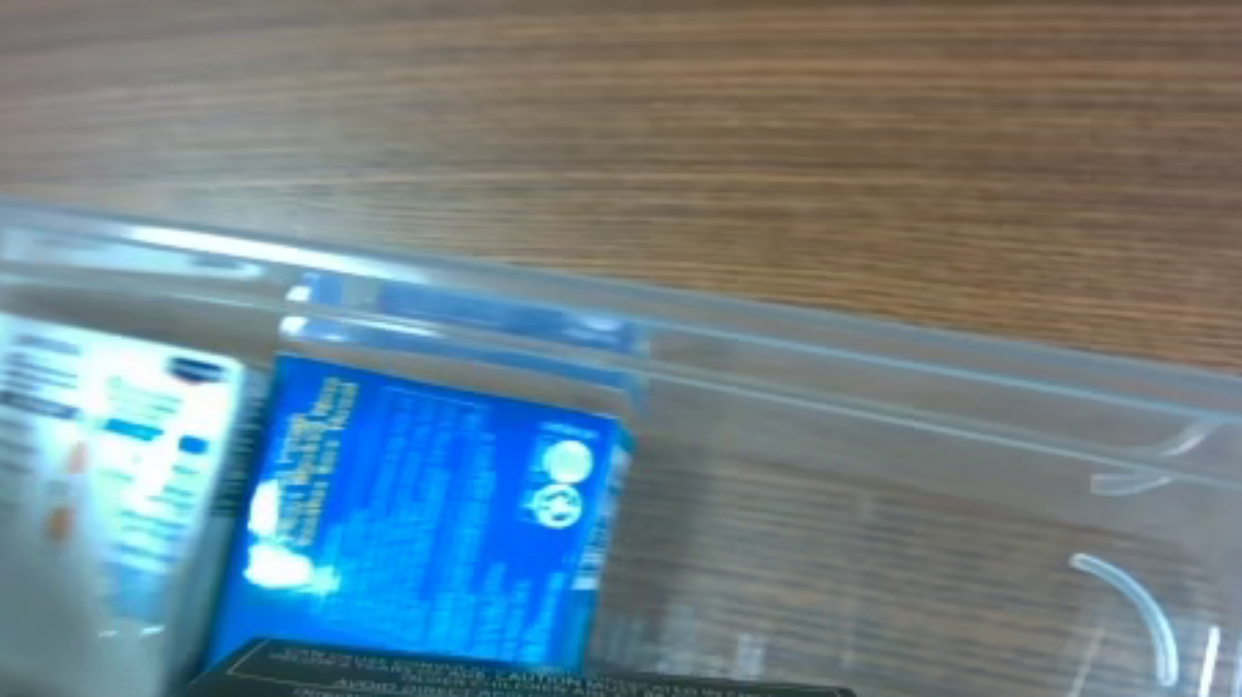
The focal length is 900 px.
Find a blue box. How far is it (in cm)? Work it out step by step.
Location: (425, 535)
Opposite edges: (250, 509), (599, 576)
Size in the image = √((599 - 250)² + (576 - 509)²) = 355 px
Actual size ≈ 7.9 cm
Depth = focal length × actual size / size in the image = 900 × 7.9 / 355 = 20.0 cm
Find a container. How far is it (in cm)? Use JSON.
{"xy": [1091, 552], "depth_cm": 19.4}
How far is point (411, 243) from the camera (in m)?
0.24
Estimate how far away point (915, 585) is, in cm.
20.2
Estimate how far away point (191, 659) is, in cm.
20.2
